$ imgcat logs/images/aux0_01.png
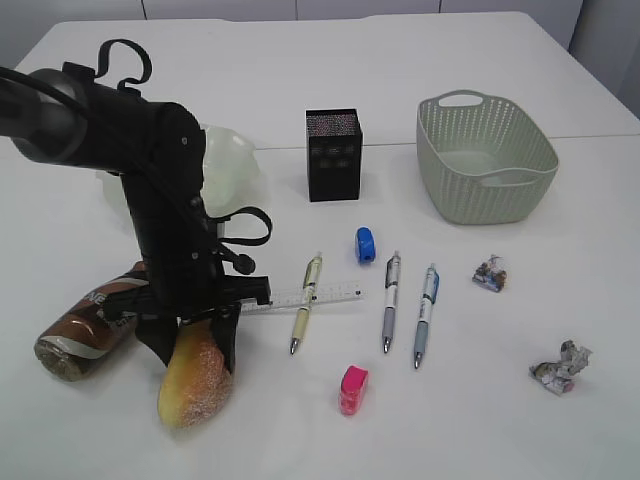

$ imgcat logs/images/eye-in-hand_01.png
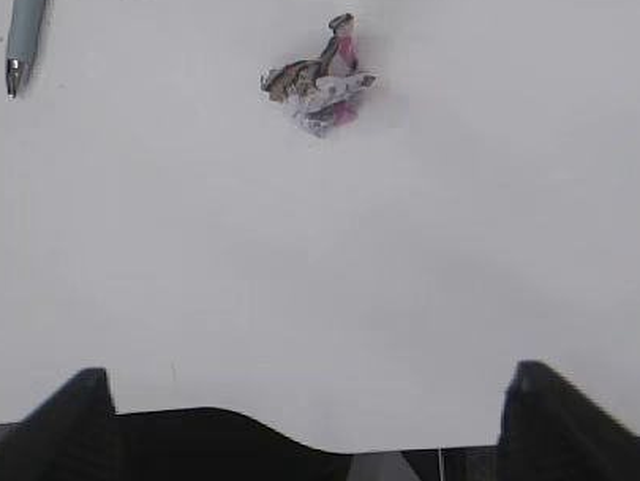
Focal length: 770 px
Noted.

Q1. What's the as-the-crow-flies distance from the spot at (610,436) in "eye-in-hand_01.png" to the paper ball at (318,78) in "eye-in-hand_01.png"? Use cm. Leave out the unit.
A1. 19.6

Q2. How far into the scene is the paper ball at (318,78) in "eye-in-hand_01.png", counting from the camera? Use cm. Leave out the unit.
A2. 27.0

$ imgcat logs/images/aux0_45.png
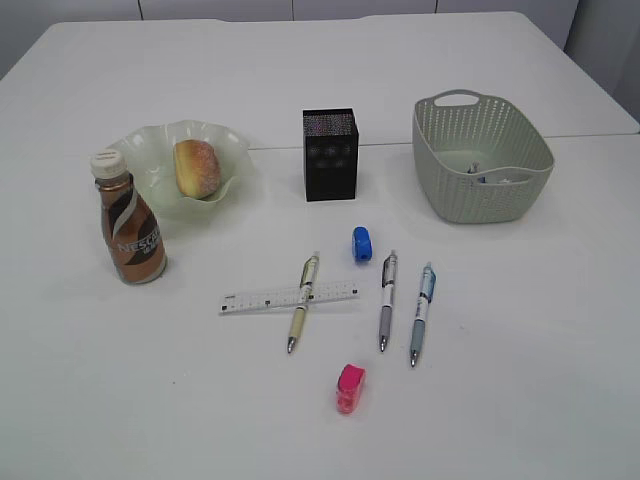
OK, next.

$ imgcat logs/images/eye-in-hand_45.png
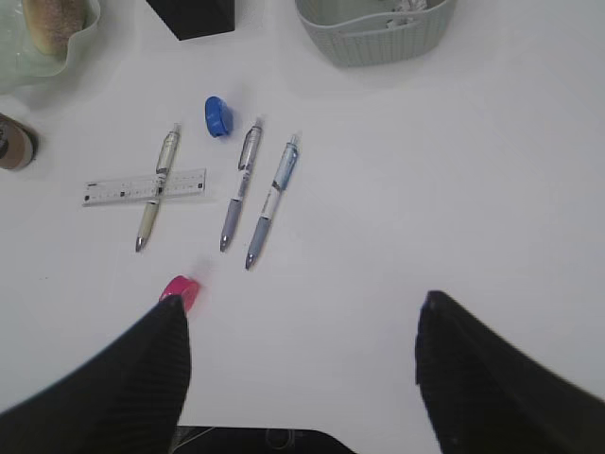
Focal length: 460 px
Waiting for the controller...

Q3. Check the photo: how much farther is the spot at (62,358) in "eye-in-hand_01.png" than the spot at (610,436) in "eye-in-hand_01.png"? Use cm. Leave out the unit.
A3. 26.1

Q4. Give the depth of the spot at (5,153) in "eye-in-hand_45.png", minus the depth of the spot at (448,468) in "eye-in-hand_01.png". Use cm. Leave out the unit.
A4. -52.2

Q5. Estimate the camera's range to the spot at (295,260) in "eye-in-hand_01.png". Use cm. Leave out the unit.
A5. 33.2

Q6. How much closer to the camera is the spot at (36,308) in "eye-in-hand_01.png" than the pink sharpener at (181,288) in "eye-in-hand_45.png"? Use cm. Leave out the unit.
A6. 10.2

